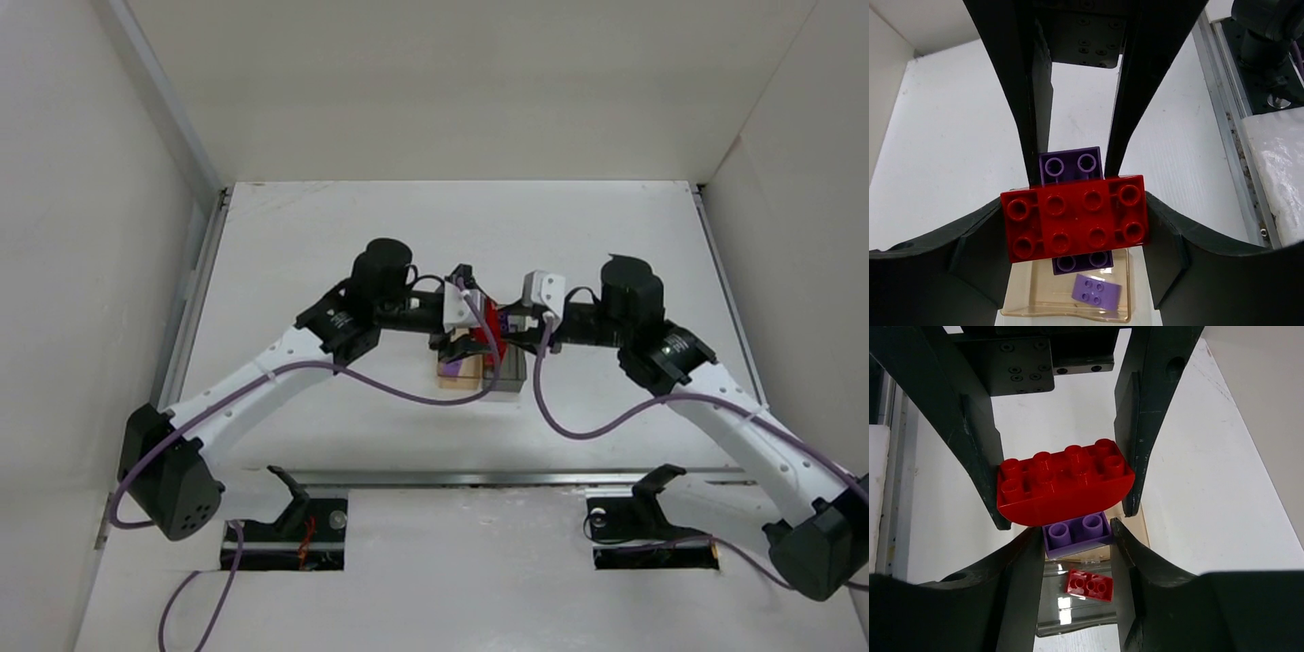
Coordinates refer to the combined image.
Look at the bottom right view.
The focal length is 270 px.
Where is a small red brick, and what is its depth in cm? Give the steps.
Pixel: (1090, 584)
Edge pixels: (1087, 598), (1092, 573)
Apparent size = sqrt((1092 - 1087)**2 + (598 - 573)**2) = 25 px
Real size ~ 3.3 cm
Depth = focal length * real size / apparent size = 270 * 3.3 / 25 = 35.6 cm
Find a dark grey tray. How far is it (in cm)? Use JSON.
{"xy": [1052, 614], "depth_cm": 35.7}
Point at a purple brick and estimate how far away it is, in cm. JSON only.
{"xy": [1076, 533], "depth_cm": 13.2}
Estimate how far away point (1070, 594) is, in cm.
37.3
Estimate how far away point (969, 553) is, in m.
0.36
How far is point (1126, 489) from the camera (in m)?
0.13
